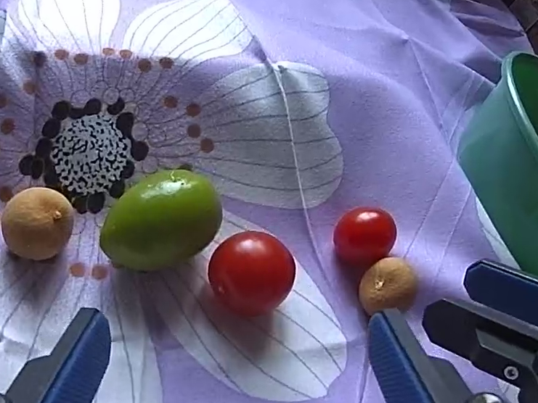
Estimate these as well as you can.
Q1. Turn this picture upside down. Is the round tan-brown fruit at pixel 36,225 then on the right or left of the smaller red tomato at pixel 365,235?
A1. right

Q2. Numbering them 1 and 2 from the right in this photo, which gets number 1, the large red tomato at pixel 253,273 or the round tan-brown fruit at pixel 36,225?
A2. the large red tomato

Q3. If you extend the line from the large red tomato at pixel 253,273 through the small brown fruit at pixel 387,284 beyond the small brown fruit at pixel 387,284, does it keep heading left or right horizontally?
A3. right

